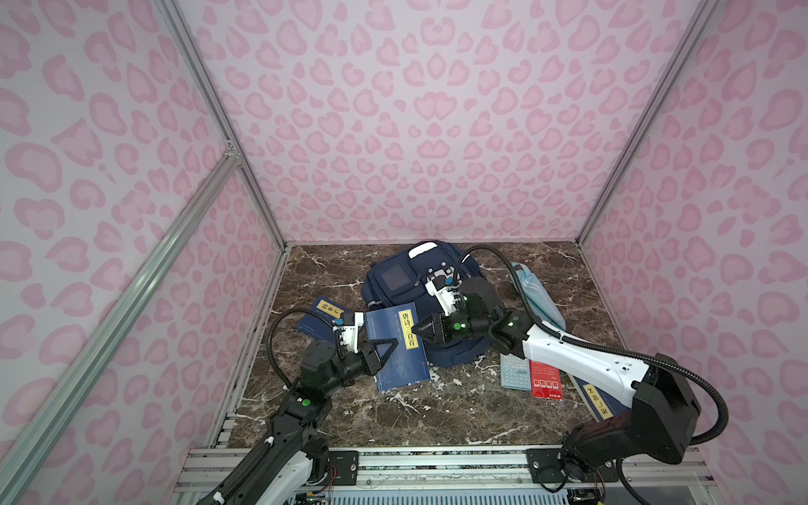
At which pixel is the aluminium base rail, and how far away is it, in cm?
(503, 466), 76.4 cm
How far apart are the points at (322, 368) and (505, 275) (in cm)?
74.5
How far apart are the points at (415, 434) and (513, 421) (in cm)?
25.8
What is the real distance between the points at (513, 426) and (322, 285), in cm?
73.9
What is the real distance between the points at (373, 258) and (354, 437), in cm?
61.1
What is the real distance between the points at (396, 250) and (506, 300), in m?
0.447
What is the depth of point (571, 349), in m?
0.514
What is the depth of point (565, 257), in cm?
118.4
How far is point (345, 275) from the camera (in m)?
1.132
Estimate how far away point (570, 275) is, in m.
1.130
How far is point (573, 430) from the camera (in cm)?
69.3
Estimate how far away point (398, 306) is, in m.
0.758
